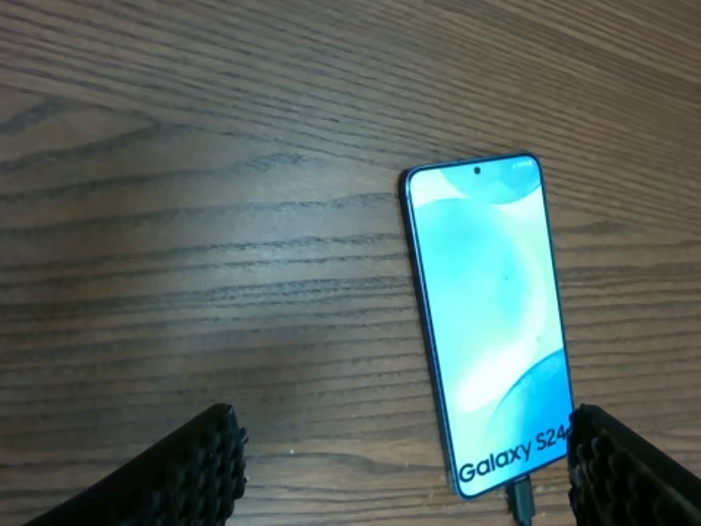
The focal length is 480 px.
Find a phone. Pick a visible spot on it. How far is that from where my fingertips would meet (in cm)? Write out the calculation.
Where the fingertips would meet: pixel (387, 431), depth ≈ 9.5 cm
Phone: pixel (473, 202), depth ≈ 22.3 cm
Forward = object depth - fingertip depth = 22.3 - 9.5 = 12.8 cm
Right of the fingertips ≈ 3.9 cm
Down from the fingertips ≈ -6.3 cm
Total distance = sqrt(forward^2 + right^2 + down^2) = sqrt(12.8^2 + 3.9^2 + (-6.3)^2) = 14.8 cm
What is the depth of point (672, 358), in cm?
29.1
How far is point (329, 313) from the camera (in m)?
0.206
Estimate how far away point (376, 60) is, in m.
0.213
